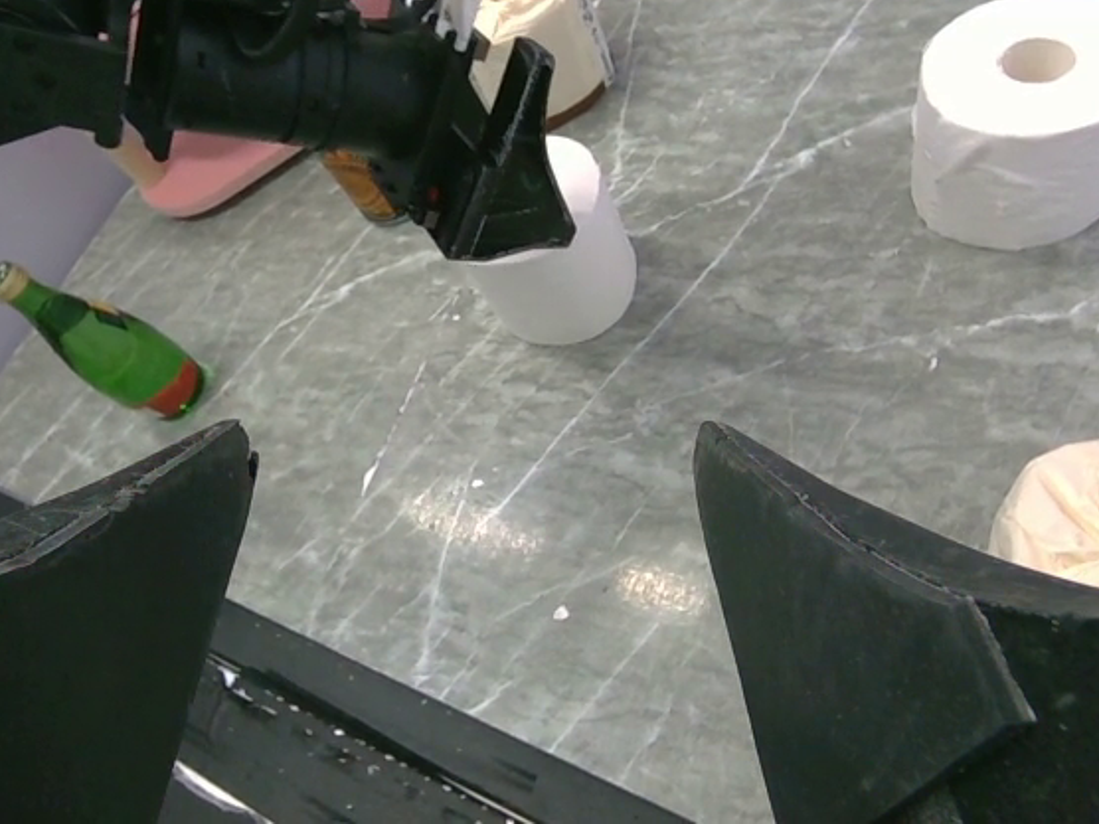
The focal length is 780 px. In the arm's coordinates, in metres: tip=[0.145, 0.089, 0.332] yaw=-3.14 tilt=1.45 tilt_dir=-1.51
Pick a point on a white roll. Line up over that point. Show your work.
White roll: at (1016, 93)
Spot straight below the gripper: (731, 690)
Offset right in the image ≈ 0.202 m
Offset up in the image ≈ 0.271 m
Image right, in the arm's axes = (cos(yaw), sin(yaw)) = (cos(-3.14), sin(-3.14)) = (-1.000, -0.002)
Image up, in the arm's axes = (-sin(yaw), cos(yaw)) = (0.002, -1.000)
Move = offset right × image right + offset up × image up = 0.202 × (-1.000, -0.002) + 0.271 × (0.002, -1.000) = (-0.201, -0.271) m
New position = tip + move = (0.145, 0.089) + (-0.201, -0.271) = (-0.056, -0.182) m
Length of the move = √((-0.201)² + (-0.271)²) = 0.337 m
Lined up before moving (within 0.02 m)? 0.337 ≥ 0.02, so no
